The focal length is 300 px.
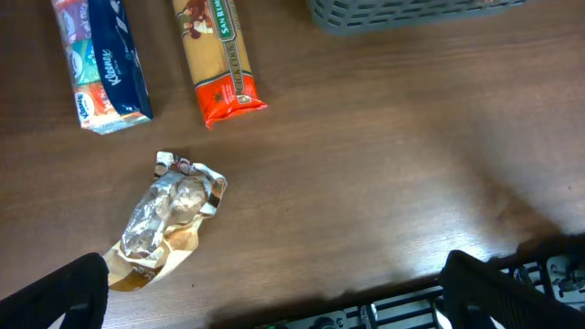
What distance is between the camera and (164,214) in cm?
36.3

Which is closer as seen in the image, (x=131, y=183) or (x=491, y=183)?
(x=131, y=183)

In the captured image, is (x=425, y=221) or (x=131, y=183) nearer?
(x=131, y=183)

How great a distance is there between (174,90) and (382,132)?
31.1 centimetres

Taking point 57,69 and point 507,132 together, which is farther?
point 507,132

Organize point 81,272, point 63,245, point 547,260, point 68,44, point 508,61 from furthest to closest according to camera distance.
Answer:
point 508,61 > point 547,260 > point 63,245 > point 68,44 > point 81,272

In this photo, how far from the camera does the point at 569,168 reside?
18.47 inches

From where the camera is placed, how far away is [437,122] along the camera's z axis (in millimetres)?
456

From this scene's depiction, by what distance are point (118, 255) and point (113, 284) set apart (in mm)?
37

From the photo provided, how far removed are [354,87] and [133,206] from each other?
14.18 inches

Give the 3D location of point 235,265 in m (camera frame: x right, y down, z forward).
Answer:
(-0.081, 0.140, 0.414)

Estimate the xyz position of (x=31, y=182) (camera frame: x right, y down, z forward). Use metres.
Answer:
(-0.356, 0.023, 0.399)

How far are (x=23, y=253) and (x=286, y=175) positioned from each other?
0.366 m

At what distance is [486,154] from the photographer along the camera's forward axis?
459mm

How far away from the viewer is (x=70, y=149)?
0.407m

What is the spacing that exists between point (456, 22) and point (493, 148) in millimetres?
210

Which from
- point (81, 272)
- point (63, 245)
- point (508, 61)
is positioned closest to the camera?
point (81, 272)

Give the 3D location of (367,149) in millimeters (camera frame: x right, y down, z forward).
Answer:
(110, -24, 443)

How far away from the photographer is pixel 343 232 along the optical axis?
1.411 ft

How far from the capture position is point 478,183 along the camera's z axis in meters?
0.454

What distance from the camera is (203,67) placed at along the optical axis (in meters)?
0.401

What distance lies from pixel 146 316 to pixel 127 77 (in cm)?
31.7

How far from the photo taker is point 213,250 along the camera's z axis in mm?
413
